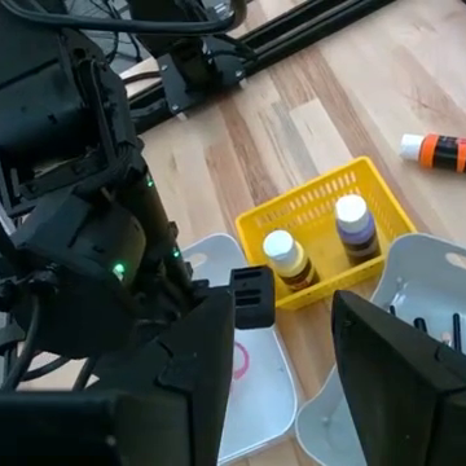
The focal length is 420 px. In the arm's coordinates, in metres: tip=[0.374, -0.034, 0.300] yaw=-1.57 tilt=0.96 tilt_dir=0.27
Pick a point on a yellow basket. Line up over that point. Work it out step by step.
Yellow basket: at (298, 212)
Where the gripper would land: (386, 438)
Error right in the image ≈ -0.054 m
Error up in the image ≈ 0.224 m
Image right, in the arm's axes = (cos(yaw), sin(yaw)) = (cos(-1.57), sin(-1.57)) = (0.001, -1.000)
Image up, in the arm's axes = (-sin(yaw), cos(yaw)) = (1.000, 0.001)
Move = error right * image right + error up * image up = -0.054 * (0.001, -1.000) + 0.224 * (1.000, 0.001) = (0.224, 0.054) m
Goal = tip + move = (0.374, -0.034) + (0.224, 0.054) = (0.598, 0.020) m
Length of the move = sqrt(0.224^2 + 0.054^2) = 0.230 m
Lined up before the move (within 0.02 m)? 0.230 >= 0.02, so no
